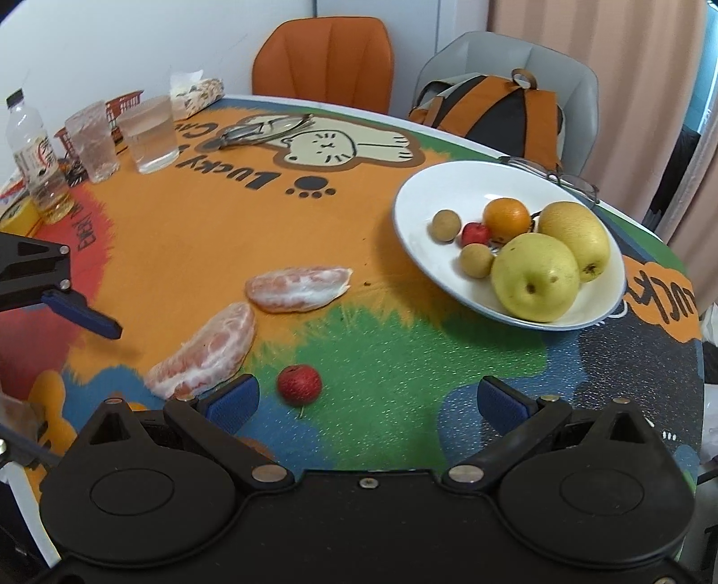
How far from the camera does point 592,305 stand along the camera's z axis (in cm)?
20.1

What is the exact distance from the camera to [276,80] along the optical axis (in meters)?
0.907

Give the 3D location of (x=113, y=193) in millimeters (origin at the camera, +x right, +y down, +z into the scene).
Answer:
(-364, -147, 359)

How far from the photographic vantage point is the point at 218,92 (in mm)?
583

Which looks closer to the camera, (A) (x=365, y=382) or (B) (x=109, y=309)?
(A) (x=365, y=382)

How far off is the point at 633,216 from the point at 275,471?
5.441 feet

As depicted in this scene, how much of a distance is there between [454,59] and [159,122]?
68.8 centimetres

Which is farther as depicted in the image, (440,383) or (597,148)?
(597,148)

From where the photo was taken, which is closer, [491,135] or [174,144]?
[174,144]

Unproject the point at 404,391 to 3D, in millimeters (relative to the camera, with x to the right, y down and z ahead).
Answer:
(22, 58, 197)

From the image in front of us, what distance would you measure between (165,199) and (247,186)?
0.109 m

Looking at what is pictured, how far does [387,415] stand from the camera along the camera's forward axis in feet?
0.613

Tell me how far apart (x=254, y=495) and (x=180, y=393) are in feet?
0.533

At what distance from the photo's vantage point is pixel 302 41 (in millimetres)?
859

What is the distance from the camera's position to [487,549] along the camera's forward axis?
36mm

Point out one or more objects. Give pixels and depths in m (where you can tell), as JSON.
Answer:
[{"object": "small red fruit", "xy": [299, 383], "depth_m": 0.174}, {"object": "white bowl", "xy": [431, 189], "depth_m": 0.287}, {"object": "tissue pack", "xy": [195, 90], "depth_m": 0.524}, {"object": "orange chair", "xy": [327, 58], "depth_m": 0.899}, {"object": "water bottle", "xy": [36, 157]}, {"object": "backpack", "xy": [493, 112], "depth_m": 0.586}]

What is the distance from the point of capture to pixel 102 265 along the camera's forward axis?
0.266 m

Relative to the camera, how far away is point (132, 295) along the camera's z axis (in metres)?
0.242
